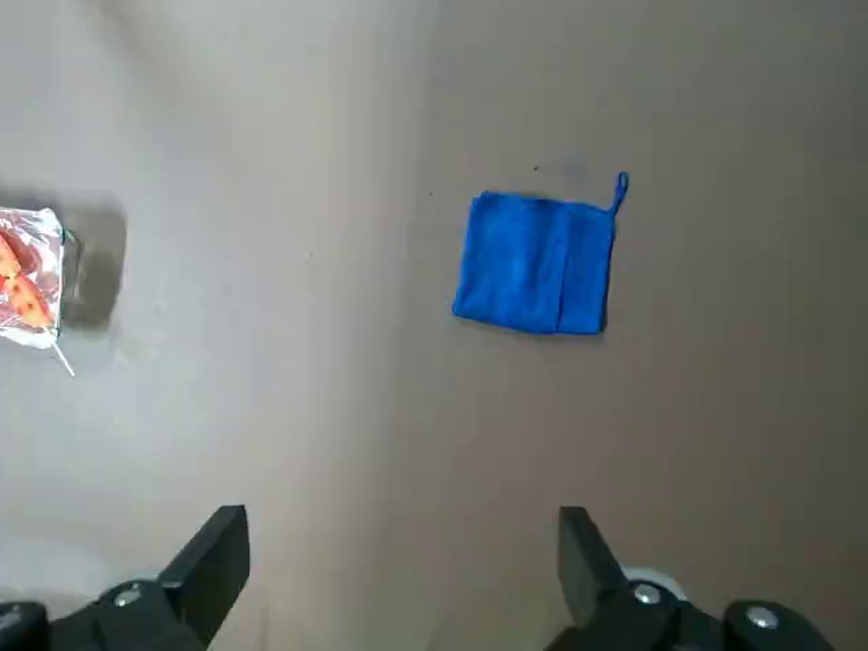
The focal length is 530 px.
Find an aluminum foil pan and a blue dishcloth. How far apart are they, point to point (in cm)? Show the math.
Aluminum foil pan: at (34, 231), depth ~ 57.4 cm
Blue dishcloth: at (535, 265), depth ~ 60.3 cm
Offset in the image plane ~ 55.7 cm
Depth offset = 60.3 - 57.4 = 2.9 cm
Total distance = sqrt(offset in the image plane**2 + depth offset**2) = sqrt(55.7**2 + 2.9**2) = 55.8 cm
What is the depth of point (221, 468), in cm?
64.2
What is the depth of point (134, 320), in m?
0.627
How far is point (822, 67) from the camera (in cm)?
57.8
